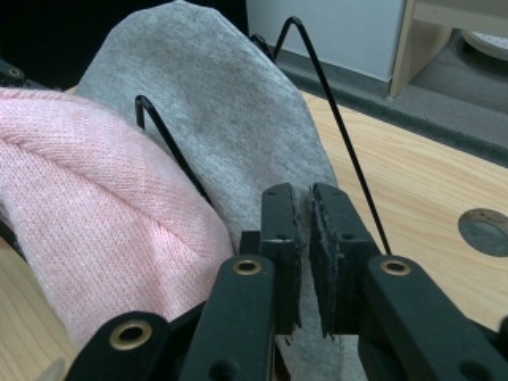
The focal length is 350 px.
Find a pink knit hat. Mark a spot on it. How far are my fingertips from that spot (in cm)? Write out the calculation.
Where the fingertips would meet: at (299, 210), depth ≈ 11.2 cm
Pink knit hat: at (123, 234), depth ≈ 11.0 cm
Forward = object depth − fingertip depth = 11.0 − 11.2 = -0.2 cm
Right of the fingertips ≈ -5.6 cm
Down from the fingertips ≈ 0.7 cm
Distance = √(forward² + right² + down²) = √((-0.2)² + (-5.6)² + 0.7²) = 5.6 cm
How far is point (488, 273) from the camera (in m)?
0.261
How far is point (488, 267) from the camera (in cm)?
26.5
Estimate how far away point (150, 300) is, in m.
0.101
